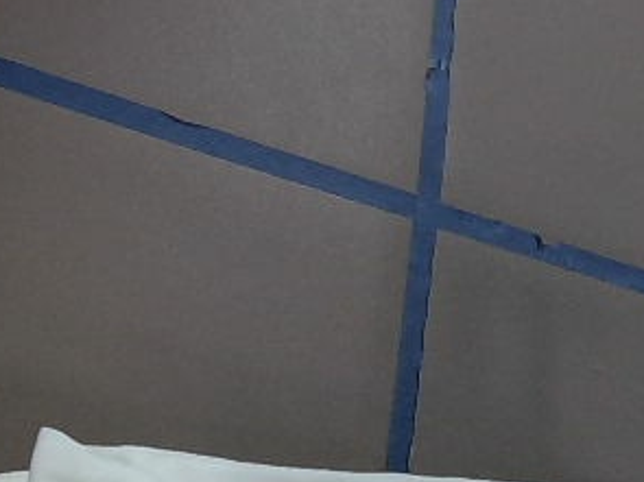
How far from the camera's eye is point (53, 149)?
321 mm

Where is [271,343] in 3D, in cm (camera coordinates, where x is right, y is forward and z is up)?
(-1.6, 33.5, -3.4)

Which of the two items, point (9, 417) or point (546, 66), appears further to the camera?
point (546, 66)

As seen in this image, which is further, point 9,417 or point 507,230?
point 507,230

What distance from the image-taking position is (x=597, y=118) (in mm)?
434

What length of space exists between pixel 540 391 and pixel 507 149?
94 millimetres

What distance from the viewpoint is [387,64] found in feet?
1.293

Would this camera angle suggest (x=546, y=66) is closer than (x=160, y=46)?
No

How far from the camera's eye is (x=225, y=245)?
0.338m

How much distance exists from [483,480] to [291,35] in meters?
0.171

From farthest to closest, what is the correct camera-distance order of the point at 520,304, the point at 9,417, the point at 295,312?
the point at 520,304
the point at 295,312
the point at 9,417

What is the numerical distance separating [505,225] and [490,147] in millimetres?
31

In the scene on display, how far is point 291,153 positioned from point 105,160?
2.66 inches

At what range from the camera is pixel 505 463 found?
1.188ft

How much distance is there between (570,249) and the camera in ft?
1.333

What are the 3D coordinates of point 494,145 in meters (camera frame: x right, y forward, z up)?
(0.064, 0.405, 0.036)

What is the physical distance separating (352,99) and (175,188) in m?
0.081

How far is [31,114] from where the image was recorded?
1.054 ft

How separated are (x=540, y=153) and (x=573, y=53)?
51 millimetres

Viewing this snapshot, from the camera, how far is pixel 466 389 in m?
0.365

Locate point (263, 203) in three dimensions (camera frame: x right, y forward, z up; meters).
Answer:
(-0.020, 0.350, 0.013)

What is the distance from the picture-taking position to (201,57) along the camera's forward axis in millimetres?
357

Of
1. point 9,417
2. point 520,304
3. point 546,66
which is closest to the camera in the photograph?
point 9,417
